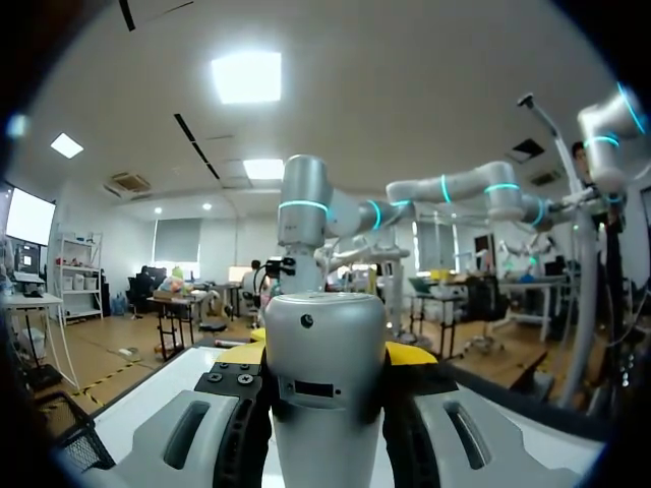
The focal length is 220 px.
The camera's distance to the surface at (280, 151) comes out to 2.7 metres.
Judging by eye, the surface at (357, 113) is 2.0 metres from the camera.
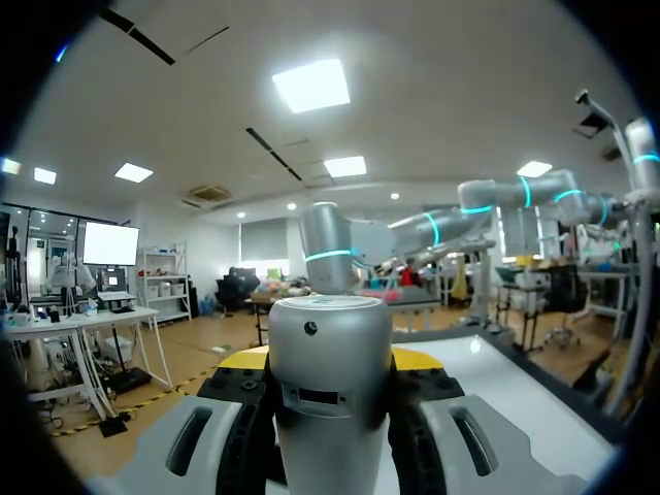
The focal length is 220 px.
The camera's distance to the surface at (471, 101) comes out to 1.6 metres.
Judging by eye, the surface at (473, 114) is 1.8 metres from the camera.
